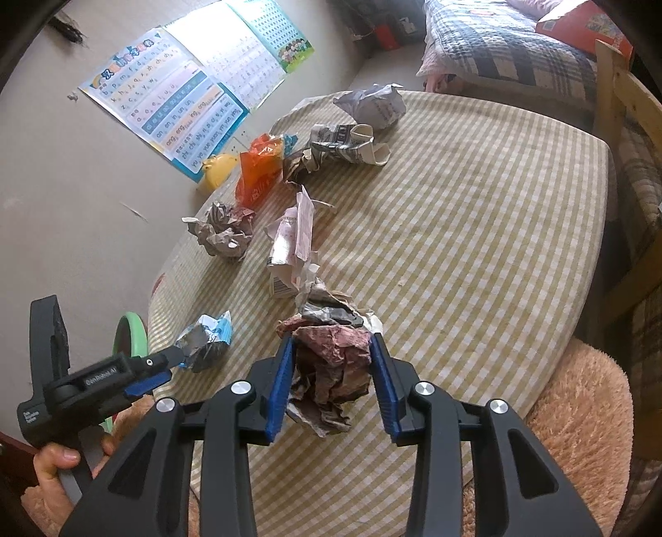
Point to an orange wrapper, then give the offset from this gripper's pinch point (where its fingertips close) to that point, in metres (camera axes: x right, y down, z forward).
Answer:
[259,174], offset (-0.091, -0.166, 0.158)

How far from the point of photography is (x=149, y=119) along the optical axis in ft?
1.689

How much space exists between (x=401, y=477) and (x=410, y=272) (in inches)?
5.52

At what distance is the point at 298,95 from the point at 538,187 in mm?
1288

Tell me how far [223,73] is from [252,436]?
1.122m

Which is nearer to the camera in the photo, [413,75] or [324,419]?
[324,419]

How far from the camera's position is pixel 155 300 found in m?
0.368

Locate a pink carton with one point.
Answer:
(289, 247)

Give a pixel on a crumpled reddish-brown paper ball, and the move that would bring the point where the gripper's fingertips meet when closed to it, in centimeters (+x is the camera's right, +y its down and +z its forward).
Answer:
[331,371], offset (-0.1, 0.7, -1.7)

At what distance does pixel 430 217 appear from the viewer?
0.605 feet

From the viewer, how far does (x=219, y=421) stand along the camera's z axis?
58 millimetres

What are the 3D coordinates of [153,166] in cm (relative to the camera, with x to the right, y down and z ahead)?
(-53.7, -33.8, 57.1)

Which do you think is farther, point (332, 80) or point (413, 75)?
point (332, 80)

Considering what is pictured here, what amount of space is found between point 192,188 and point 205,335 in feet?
2.248

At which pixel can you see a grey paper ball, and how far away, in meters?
(223, 233), 0.241 meters

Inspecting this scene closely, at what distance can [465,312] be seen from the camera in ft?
0.469

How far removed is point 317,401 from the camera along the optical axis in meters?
0.116

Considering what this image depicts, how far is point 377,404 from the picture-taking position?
14.6 centimetres

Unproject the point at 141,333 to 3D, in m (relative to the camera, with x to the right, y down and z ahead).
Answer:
(-0.306, 0.088, 0.318)

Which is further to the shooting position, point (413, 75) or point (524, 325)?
point (413, 75)

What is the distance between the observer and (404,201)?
20.2 cm
